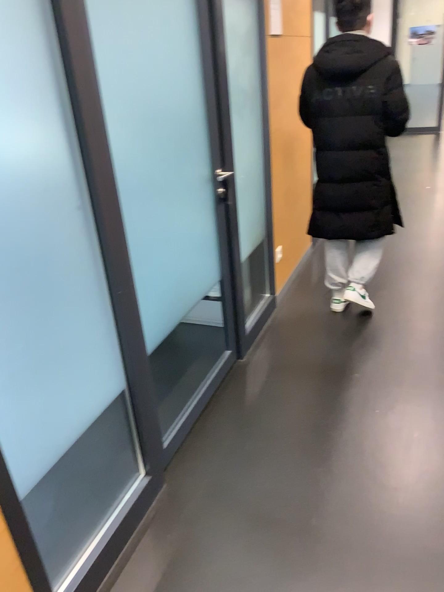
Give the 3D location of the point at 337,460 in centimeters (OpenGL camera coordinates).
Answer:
(46, -68, -195)

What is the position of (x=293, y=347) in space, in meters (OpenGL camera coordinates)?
(0.41, -0.32, -2.75)

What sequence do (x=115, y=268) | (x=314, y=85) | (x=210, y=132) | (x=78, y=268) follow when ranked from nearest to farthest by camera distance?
(x=78, y=268) < (x=115, y=268) < (x=210, y=132) < (x=314, y=85)

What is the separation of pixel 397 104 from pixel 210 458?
1928mm

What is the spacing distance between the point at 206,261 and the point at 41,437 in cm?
114

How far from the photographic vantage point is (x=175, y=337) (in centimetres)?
290

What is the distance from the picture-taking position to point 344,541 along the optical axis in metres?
1.62

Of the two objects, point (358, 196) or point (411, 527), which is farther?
point (358, 196)

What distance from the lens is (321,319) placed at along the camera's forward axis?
3.00 meters

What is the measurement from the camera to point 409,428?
2.08m

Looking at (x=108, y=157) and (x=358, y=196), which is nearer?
(x=108, y=157)

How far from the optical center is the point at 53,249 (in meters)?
1.26

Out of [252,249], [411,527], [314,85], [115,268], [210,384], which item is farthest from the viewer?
[252,249]

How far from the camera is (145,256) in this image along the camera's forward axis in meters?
1.72

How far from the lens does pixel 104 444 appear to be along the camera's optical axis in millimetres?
2131

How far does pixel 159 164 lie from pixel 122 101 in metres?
0.29

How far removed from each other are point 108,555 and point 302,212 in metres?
2.47

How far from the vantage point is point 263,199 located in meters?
2.78

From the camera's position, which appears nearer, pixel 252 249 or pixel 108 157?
pixel 108 157

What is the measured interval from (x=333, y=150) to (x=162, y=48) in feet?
4.09

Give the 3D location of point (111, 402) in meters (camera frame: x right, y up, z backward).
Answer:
(-0.50, -0.52, -2.25)

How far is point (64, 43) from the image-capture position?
1229 millimetres

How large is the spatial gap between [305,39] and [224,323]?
193cm
